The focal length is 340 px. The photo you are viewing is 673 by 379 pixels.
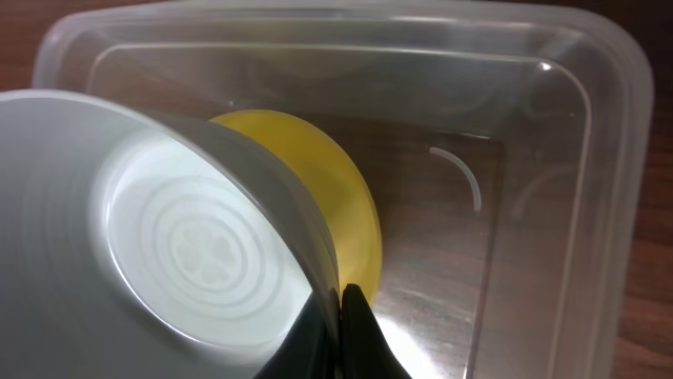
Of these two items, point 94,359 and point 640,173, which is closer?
point 94,359

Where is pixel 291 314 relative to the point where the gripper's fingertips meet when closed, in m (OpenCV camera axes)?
(-0.014, 0.009, 0.024)

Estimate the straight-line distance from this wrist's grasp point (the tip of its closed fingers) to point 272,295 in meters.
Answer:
0.031

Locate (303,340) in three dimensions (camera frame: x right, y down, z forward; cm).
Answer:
(-0.6, 3.0, 6.7)

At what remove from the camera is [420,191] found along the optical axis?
0.176m

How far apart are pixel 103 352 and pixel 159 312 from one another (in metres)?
0.022

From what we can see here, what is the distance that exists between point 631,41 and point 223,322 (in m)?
0.209

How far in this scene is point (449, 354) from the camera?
169 millimetres

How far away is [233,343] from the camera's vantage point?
0.128m

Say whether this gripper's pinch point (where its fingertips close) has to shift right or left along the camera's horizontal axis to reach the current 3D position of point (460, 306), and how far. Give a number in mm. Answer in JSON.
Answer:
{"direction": "right", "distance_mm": 63}

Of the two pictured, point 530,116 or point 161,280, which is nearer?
point 161,280

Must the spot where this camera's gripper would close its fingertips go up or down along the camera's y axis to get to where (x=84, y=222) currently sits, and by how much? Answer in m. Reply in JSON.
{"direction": "up", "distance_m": 0.022}

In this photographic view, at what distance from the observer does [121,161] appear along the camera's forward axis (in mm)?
116

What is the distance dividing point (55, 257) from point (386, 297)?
5.72 inches

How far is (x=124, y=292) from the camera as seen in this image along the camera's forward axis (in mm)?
132

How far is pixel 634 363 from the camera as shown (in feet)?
0.481

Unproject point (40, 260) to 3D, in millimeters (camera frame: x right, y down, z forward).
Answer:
(-107, 26, 123)

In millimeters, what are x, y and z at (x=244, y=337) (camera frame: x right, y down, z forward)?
(-33, 56, 127)

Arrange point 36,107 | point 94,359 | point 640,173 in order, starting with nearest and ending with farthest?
point 36,107 < point 94,359 < point 640,173

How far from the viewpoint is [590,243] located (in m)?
0.153

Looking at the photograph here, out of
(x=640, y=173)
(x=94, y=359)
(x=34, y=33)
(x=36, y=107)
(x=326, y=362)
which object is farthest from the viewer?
(x=34, y=33)

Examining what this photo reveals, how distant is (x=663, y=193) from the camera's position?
0.145 metres

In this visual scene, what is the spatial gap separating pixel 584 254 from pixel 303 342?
5.82 inches

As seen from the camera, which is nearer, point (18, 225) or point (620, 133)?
point (18, 225)

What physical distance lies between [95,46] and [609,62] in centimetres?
21.3

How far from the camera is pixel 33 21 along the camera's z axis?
276mm

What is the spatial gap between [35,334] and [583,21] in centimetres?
25.9
